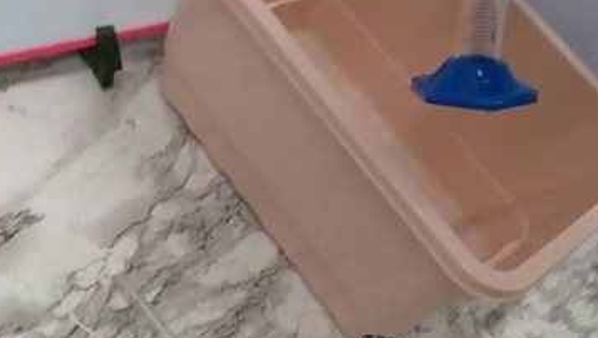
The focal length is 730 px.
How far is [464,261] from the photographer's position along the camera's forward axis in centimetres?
36.5

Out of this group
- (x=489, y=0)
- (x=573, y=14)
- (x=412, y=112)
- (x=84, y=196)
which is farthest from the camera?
(x=573, y=14)

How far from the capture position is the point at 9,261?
0.412m

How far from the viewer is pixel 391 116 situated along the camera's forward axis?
603 mm

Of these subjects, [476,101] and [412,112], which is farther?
[412,112]

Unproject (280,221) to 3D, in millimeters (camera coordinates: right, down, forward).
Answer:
(-13, 35, 480)

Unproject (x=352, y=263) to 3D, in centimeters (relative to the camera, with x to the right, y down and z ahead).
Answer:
(3.1, 5.7, 43.3)

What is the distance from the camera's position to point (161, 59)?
553 millimetres

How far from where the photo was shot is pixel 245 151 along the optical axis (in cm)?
47.4

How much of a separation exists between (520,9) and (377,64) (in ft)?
0.404

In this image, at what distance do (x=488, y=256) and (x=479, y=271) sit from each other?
201mm

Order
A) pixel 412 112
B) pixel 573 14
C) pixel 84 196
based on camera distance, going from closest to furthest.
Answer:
pixel 84 196 → pixel 412 112 → pixel 573 14

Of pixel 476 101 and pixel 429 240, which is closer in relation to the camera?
pixel 476 101

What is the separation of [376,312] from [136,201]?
17.2 centimetres

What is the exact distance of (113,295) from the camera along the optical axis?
43.0cm

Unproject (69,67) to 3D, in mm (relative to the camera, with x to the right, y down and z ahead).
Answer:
(-165, -72, 515)

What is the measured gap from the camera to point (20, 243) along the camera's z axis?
423 mm

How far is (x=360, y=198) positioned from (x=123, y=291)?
157mm

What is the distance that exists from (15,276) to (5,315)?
2.5 centimetres

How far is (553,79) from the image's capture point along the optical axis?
0.512 meters

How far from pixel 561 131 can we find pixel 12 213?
365 mm

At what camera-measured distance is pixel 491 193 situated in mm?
557

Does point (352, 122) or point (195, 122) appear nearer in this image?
point (352, 122)
